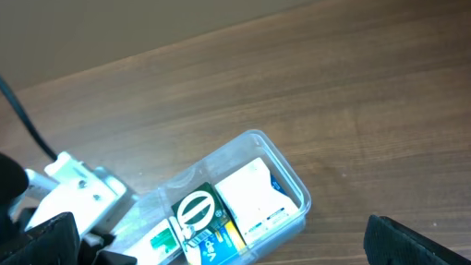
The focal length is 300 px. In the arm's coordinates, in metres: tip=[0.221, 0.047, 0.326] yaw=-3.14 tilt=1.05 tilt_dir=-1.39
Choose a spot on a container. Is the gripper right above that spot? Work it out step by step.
Container: at (251, 146)
Going straight down, the gripper lands: below the image
Gap right in the image ≈ -0.052 m
Gap up in the image ≈ 0.178 m
Image right, in the arm's axes = (cos(yaw), sin(yaw)) = (cos(-3.14), sin(-3.14)) = (-1.000, -0.002)
Image up, in the arm's axes = (-sin(yaw), cos(yaw)) = (0.002, -1.000)
Move = gap right · image right + gap up · image up = -0.052 · (-1.000, -0.002) + 0.178 · (0.002, -1.000) = (0.052, -0.178) m
Goal = tip + move = (0.221, 0.047) + (0.052, -0.178) = (0.273, -0.131) m
Distance to move = √(0.052² + (-0.178)²) = 0.185 m
Lined up (within 0.02 m)? 0.185 ≥ 0.02, so no
